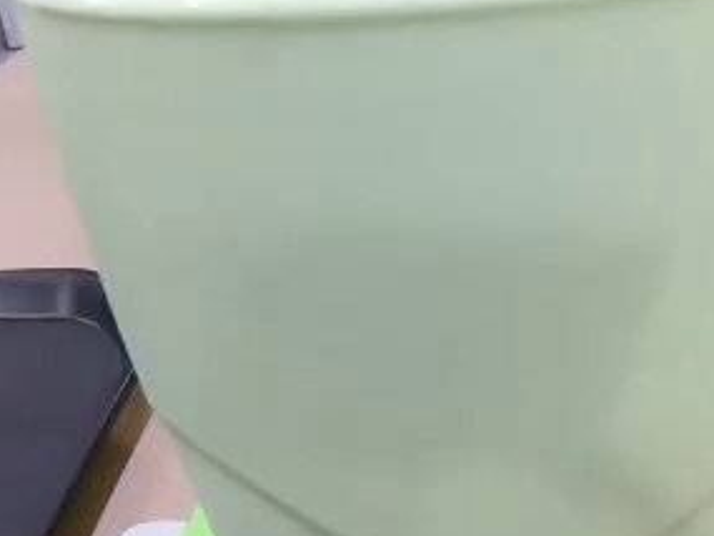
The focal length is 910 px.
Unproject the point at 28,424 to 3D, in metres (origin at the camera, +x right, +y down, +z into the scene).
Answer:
(-0.107, 0.051, 0.280)

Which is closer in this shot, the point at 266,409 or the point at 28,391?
the point at 266,409

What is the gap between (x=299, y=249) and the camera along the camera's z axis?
0.060 m

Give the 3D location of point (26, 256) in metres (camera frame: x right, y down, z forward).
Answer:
(-0.146, -0.003, 0.383)

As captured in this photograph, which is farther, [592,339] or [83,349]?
[83,349]

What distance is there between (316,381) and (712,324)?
3.0cm

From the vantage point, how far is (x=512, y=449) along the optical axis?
0.068m

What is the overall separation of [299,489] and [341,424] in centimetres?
1.1

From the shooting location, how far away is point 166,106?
0.191ft

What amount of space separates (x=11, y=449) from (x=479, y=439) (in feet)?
0.788

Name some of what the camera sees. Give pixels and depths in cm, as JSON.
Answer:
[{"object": "pale green bucket", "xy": [457, 294], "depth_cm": 6.0}]

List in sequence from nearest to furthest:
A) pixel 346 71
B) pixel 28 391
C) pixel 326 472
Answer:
pixel 346 71
pixel 326 472
pixel 28 391

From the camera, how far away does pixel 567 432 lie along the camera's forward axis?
0.067 m

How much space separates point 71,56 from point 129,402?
8.87 inches

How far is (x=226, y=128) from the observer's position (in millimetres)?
57

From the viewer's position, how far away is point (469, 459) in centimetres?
6.8

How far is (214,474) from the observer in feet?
0.276

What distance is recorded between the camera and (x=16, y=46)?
13.663ft
